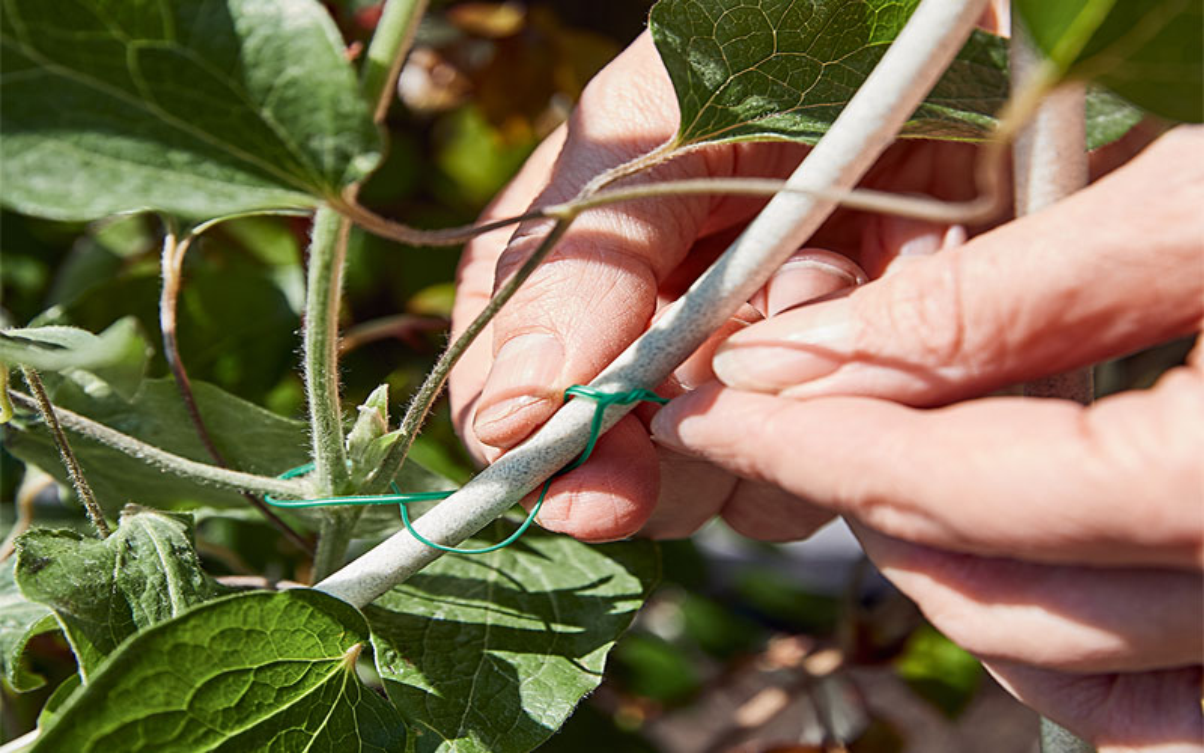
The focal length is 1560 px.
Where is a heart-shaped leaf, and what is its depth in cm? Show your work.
Pixel: (113, 579)
Edges: (24, 595), (199, 563)
Size in pixels = √((199 − 24)² + (595 − 563)²) = 178 px
Real size ≈ 2.5 cm
Distance = focal length × real size / size in pixels = 1560 × 2.5 / 178 = 21.9 cm
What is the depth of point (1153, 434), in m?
0.18
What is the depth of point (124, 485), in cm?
27.3
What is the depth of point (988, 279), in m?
0.21
